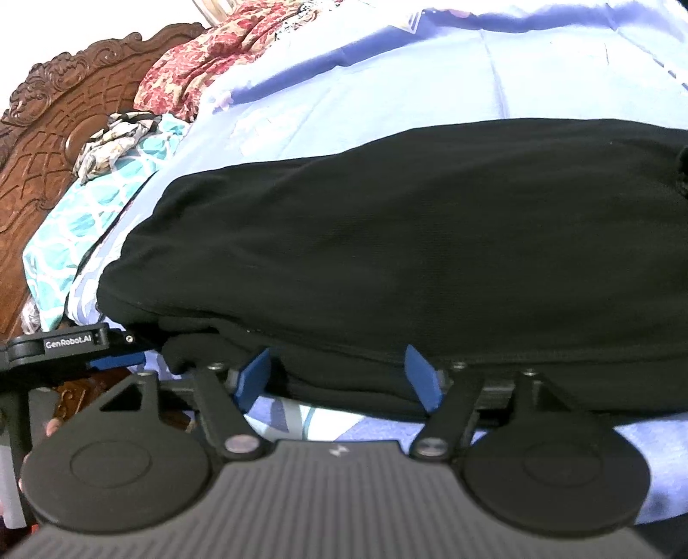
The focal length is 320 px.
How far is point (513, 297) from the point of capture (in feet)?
0.399

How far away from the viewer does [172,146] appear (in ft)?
2.445

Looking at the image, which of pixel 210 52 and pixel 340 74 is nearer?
pixel 340 74

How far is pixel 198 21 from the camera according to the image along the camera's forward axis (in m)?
1.056

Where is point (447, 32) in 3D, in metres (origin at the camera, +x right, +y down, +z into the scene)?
(0.186, -0.409, 0.403)

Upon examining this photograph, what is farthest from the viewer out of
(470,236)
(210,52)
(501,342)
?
(210,52)

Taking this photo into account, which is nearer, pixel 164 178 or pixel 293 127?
pixel 293 127

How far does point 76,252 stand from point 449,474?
2.641 feet

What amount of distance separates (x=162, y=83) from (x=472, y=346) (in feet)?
3.675

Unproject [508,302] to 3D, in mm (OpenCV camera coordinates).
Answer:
(73, 13, 122)

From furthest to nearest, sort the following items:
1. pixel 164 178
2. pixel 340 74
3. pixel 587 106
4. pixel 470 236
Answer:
pixel 164 178
pixel 340 74
pixel 587 106
pixel 470 236

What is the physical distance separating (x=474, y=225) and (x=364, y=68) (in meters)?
0.458

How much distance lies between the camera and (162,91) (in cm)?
77.3

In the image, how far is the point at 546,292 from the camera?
115 mm

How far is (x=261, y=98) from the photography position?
2.091 feet

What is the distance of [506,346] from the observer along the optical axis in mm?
115

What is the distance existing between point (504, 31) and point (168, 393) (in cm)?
59.5

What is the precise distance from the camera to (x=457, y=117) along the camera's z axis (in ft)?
0.872

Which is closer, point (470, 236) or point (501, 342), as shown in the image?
point (501, 342)

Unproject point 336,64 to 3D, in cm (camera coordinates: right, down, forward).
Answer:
(-0.5, -40.2, 51.9)

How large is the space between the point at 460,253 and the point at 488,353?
49 millimetres

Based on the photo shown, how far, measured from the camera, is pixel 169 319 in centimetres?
19.7

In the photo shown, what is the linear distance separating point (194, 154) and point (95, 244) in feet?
1.059
